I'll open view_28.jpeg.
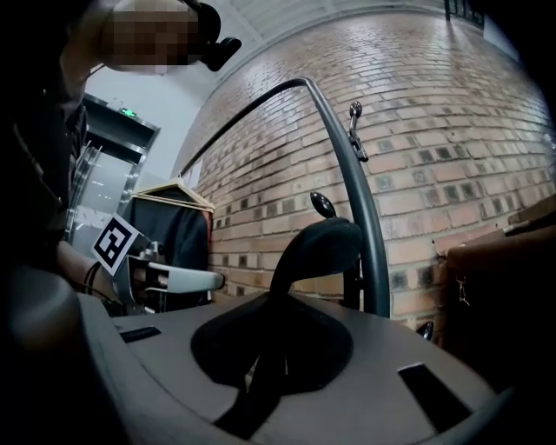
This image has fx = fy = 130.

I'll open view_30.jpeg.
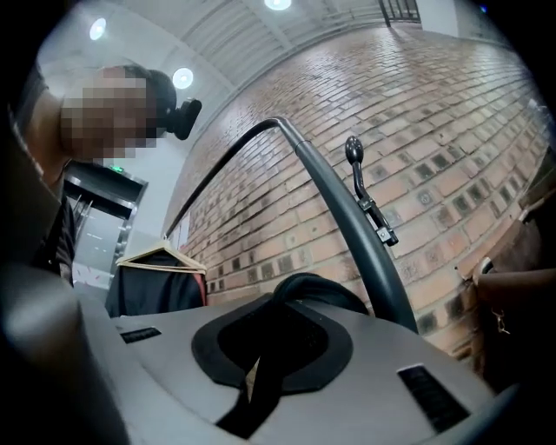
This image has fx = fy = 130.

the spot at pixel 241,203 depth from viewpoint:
61.3cm.
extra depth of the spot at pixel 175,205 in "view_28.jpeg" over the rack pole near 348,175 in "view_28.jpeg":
46.1cm.
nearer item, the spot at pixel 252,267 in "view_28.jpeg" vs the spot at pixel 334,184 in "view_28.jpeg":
The spot at pixel 334,184 in "view_28.jpeg".
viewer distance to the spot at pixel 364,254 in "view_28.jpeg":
10.7cm.
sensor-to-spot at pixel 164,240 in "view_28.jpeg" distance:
50.1cm.
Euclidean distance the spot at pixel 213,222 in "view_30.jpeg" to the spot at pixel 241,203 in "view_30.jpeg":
24.5cm.
